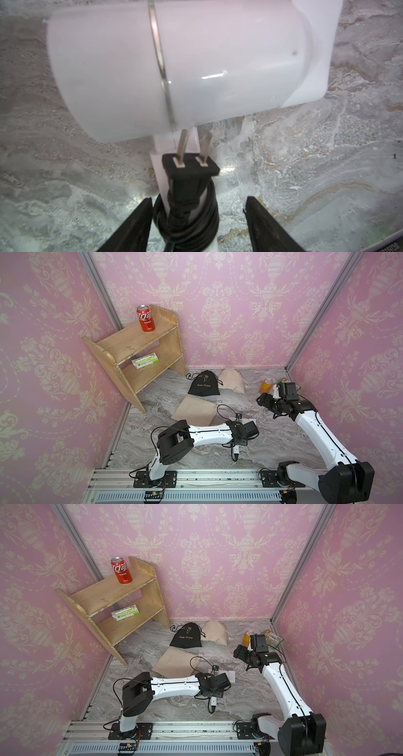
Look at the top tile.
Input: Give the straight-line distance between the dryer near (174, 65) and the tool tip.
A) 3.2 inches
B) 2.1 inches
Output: A)
